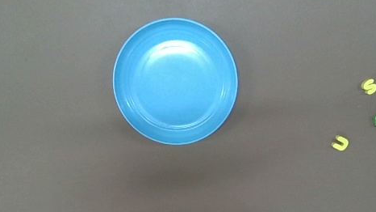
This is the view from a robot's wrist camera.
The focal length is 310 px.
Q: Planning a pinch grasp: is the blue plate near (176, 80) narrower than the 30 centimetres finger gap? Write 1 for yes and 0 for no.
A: 1
